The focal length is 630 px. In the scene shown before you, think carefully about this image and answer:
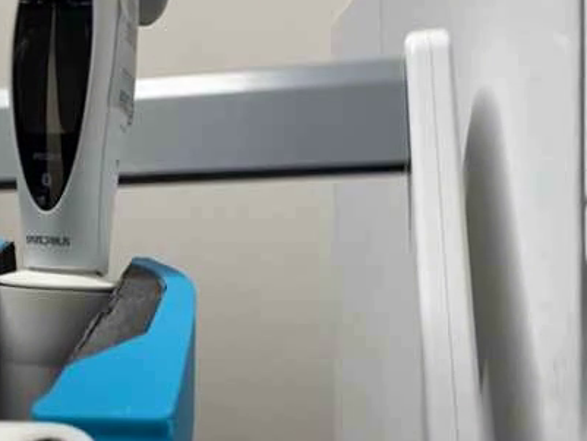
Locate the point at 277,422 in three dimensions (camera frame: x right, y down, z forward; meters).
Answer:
(-0.025, 0.307, 0.972)

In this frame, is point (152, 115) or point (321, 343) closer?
point (152, 115)

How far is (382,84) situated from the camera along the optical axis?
286mm

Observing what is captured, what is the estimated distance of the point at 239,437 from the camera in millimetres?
984

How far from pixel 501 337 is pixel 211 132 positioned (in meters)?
0.16

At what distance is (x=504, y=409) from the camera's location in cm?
29.0

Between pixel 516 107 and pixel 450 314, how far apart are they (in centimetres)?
9.4

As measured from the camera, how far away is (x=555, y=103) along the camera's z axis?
0.25 m

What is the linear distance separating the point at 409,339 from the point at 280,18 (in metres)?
0.71

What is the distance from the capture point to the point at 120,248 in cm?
99.6

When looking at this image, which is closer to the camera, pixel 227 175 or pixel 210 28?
pixel 227 175

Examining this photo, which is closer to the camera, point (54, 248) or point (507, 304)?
point (54, 248)

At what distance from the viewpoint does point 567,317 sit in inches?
9.67

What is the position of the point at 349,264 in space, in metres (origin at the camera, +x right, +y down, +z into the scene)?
(0.045, 0.036, 0.525)

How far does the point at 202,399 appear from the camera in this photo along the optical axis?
992 mm

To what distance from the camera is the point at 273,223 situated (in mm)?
958

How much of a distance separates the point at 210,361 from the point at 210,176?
742mm

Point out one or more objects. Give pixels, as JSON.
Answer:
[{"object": "pipette", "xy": [75, 87]}]
